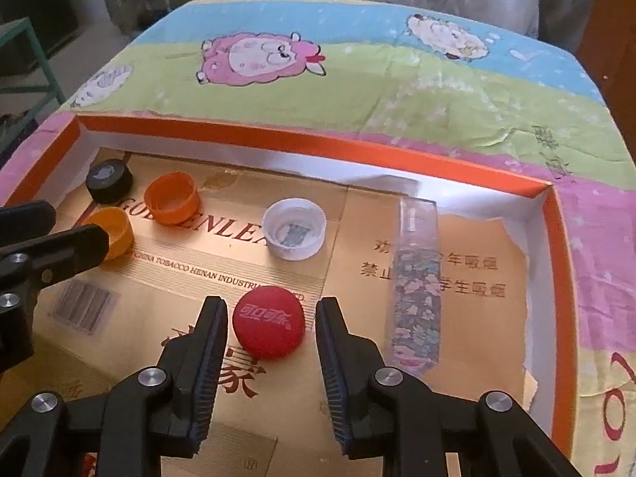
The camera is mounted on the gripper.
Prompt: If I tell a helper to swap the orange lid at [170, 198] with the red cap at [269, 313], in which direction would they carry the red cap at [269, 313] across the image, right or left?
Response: left

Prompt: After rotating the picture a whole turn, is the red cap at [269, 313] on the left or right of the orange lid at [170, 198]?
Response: right

